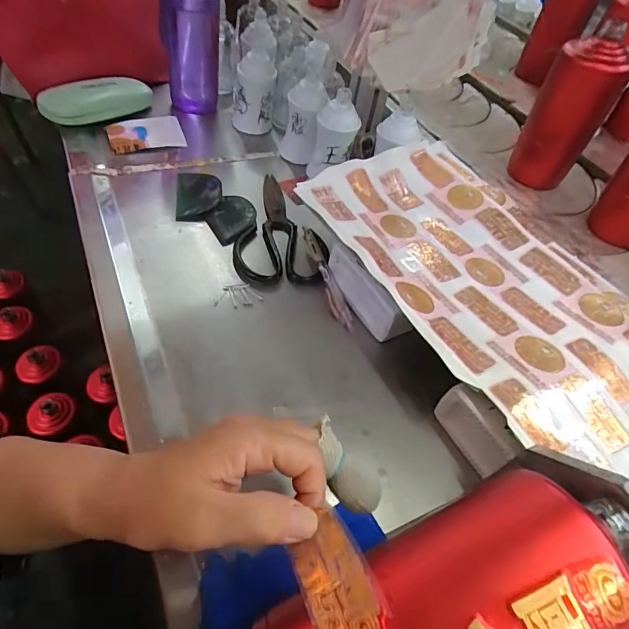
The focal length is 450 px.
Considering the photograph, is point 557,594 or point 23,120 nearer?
point 557,594

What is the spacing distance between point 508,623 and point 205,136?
0.64 m

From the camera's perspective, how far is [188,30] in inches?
23.37

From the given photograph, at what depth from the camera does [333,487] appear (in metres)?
0.27

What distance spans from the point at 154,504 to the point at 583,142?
2.089 feet

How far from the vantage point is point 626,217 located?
537 millimetres

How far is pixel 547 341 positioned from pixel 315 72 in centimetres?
41.1

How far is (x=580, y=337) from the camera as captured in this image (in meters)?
0.41

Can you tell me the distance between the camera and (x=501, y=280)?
0.46 meters

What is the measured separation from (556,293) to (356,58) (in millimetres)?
325

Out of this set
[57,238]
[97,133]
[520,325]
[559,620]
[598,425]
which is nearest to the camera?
[559,620]

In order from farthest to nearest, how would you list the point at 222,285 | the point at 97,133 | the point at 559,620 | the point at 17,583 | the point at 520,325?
the point at 97,133, the point at 222,285, the point at 520,325, the point at 17,583, the point at 559,620

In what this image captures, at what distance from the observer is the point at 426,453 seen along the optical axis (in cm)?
38.7

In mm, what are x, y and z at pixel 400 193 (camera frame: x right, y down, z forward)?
(101, -144, 526)

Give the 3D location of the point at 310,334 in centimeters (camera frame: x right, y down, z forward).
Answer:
(-0.4, 1.9, 44.2)

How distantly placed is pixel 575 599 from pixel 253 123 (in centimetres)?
62.9

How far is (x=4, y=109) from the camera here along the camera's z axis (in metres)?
1.35

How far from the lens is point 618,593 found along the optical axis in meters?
0.20

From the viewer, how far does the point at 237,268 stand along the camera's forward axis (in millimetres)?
480

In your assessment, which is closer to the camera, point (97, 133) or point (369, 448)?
point (369, 448)

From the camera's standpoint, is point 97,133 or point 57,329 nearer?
point 97,133

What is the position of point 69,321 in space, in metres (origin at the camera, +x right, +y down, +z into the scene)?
(-0.556, 0.015, 0.994)

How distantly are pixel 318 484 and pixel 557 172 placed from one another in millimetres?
571
